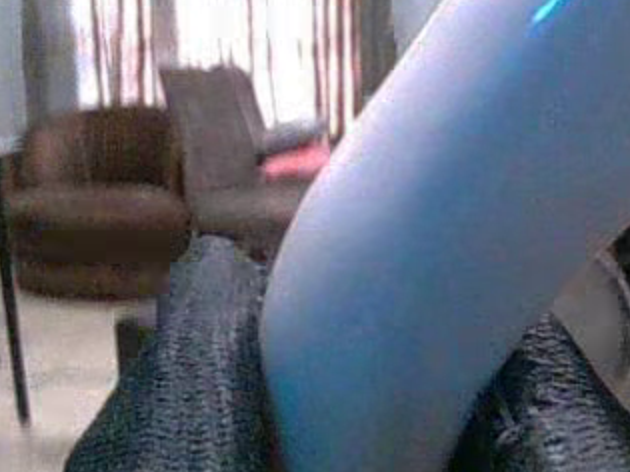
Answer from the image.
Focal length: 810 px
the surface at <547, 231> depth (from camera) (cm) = 6
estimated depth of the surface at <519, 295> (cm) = 7
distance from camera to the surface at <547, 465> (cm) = 6
